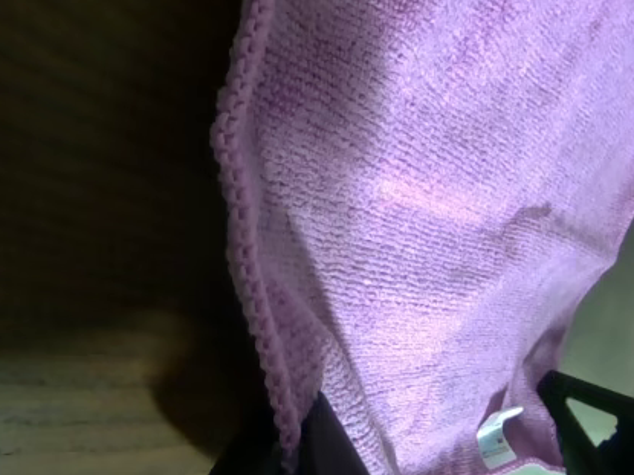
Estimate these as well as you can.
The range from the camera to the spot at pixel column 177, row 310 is 4.1 inches.
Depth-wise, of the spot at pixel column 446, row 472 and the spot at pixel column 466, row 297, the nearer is the spot at pixel column 466, row 297.
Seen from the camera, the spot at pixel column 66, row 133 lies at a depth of 3.0 inches.
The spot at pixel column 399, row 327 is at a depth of 6.6 inches.
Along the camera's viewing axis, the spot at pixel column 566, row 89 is 7.1 inches out.
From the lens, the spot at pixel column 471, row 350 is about 8.7 inches away.
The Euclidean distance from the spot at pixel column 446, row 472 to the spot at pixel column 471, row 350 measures 2.7 inches.
